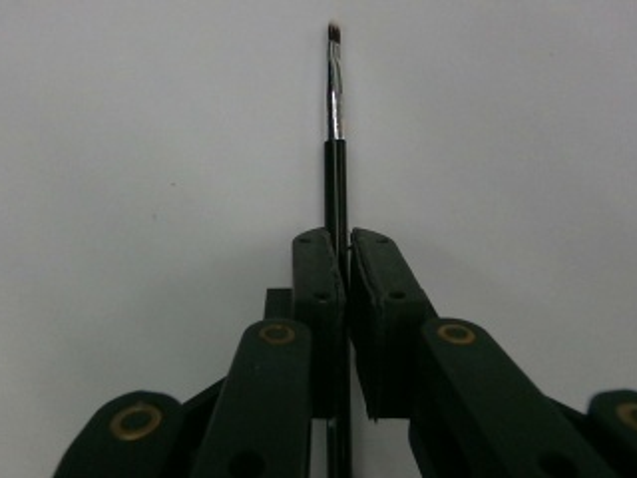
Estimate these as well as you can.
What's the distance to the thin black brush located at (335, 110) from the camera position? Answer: 122 mm
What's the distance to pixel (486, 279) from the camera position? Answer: 116 mm
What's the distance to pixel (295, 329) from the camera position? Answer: 68 mm
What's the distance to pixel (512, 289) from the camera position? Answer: 116 mm
